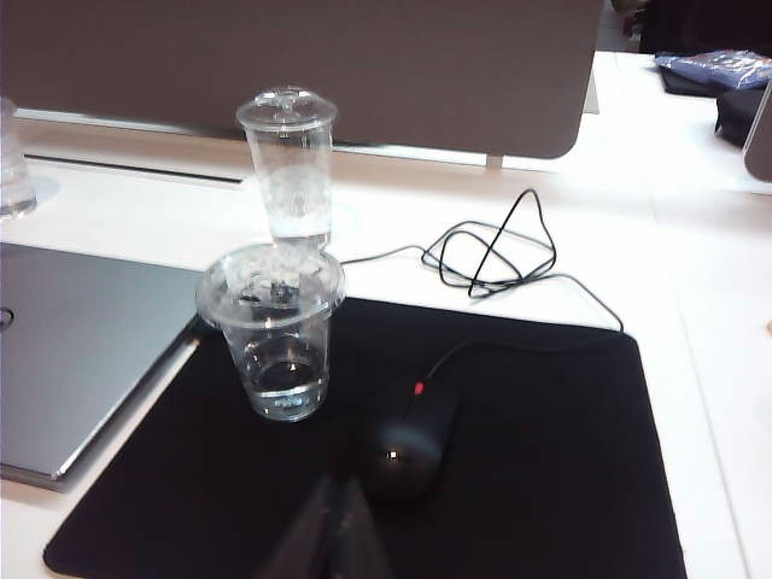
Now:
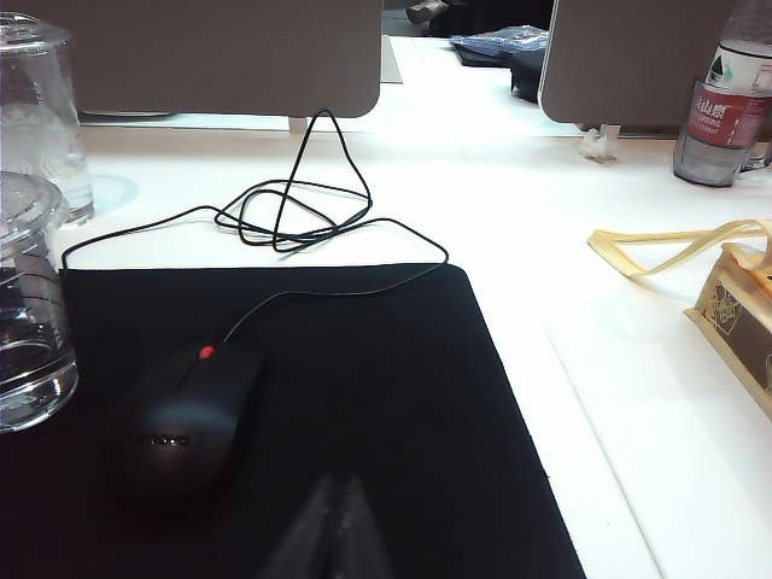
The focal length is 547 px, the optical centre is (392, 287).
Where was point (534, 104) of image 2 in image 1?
[738, 149]
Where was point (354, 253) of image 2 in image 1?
[535, 305]
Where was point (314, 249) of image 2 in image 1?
[500, 296]
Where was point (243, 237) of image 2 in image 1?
[442, 277]
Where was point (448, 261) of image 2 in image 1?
[622, 330]
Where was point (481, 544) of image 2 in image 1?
out of view
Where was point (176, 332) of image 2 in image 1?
[393, 361]
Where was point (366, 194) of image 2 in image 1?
[551, 247]
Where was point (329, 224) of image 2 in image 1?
[516, 275]
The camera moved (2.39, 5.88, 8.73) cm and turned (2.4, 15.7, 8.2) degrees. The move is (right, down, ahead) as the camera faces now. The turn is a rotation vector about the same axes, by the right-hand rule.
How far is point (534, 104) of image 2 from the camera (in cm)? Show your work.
In image 1: (738, 149)
Lens distortion: small
With the camera's turn undone = (738, 149) rotated by (-2.4, -15.7, -8.2) degrees = (535, 155)
Disparity in y = 155 - 104 = 51 px
Pixels from centre = 155 - 287 = -132 px
Depth = (focal length · move down - pixels from centre · move ahead) / disparity = (547 · 5.88 - (-132) · 8.73) / 51 = (3216.36 - (-1152.36)) / 51 = 4368.72 / 51 = 85.7 cm
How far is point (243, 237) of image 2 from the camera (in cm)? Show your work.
In image 1: (442, 277)
Lens distortion: small
With the camera's turn undone = (442, 277) rotated by (-2.4, -15.7, -8.2) degrees = (291, 304)
Disparity in y = 304 - 237 = 67 px
Pixels from centre = 304 - 287 = 17 px
Depth = (focal length · move down - pixels from centre · move ahead) / disparity = (547 · 5.88 - 17 · 8.73) / 67 = (3216.36 - 148.41) / 67 = 3067.95 / 67 = 45.8 cm
